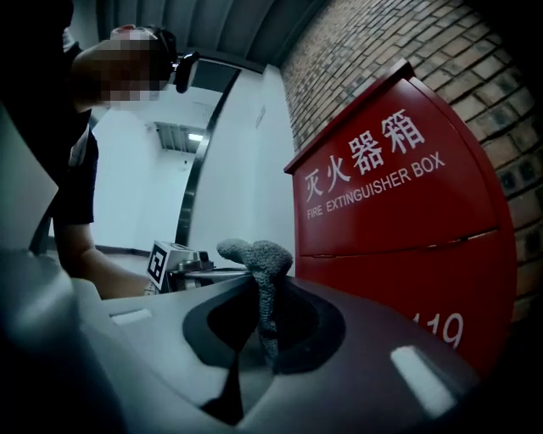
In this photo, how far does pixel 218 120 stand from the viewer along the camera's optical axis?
0.753 m

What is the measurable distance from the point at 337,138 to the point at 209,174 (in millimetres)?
640

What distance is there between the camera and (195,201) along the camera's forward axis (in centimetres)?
59.3

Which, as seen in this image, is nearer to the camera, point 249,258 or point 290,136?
point 249,258

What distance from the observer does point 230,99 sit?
2.780 feet

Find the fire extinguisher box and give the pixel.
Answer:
(399, 220)

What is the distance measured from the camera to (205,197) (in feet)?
2.025

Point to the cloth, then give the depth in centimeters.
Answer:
[265,288], 9.0 centimeters

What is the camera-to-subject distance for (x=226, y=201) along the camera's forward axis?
0.655 metres

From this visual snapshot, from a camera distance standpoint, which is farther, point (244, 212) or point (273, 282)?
point (244, 212)

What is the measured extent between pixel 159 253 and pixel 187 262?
0.179 ft

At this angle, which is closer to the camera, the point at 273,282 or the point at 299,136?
the point at 273,282

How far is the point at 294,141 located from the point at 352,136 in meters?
0.635

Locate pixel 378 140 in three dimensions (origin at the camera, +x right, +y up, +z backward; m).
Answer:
(0.154, 0.104, -0.136)

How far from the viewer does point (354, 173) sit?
0.175 meters

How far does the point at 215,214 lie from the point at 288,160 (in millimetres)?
500

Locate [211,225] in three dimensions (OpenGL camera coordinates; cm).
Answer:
(-28.9, -5.9, -59.9)

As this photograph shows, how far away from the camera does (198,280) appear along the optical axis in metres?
0.148

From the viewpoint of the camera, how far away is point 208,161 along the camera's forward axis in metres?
0.661
